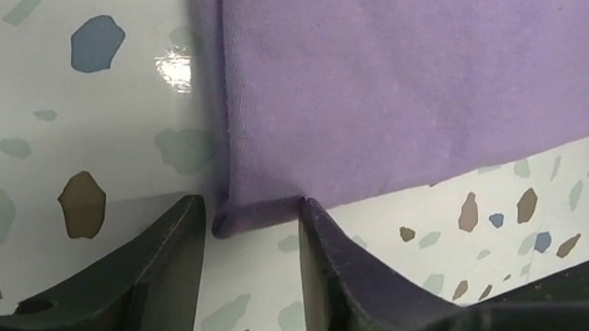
> If the gripper moves 2 centimeters in the direction it points, is it still short of the purple cloth seen at (433, 4), or not? Reply YES or NO.
YES
> How far must the arm move sideways so the gripper is aligned with the purple cloth seen at (433, 4)?
5.9 centimeters right
